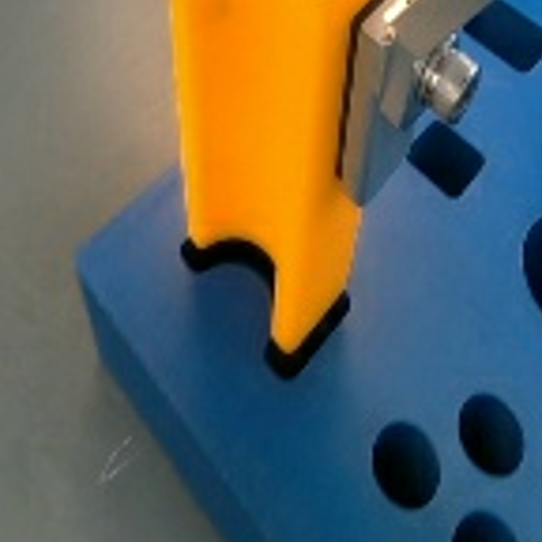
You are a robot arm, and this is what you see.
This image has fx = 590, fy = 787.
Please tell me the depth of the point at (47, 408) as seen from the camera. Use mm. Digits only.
222

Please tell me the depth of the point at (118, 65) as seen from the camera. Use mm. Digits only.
302

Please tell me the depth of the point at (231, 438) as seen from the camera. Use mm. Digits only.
168

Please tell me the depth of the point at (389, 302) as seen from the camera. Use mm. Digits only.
189

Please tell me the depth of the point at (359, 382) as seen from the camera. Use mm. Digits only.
177

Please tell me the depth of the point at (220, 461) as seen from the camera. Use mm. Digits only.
165

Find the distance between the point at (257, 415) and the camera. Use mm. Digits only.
171

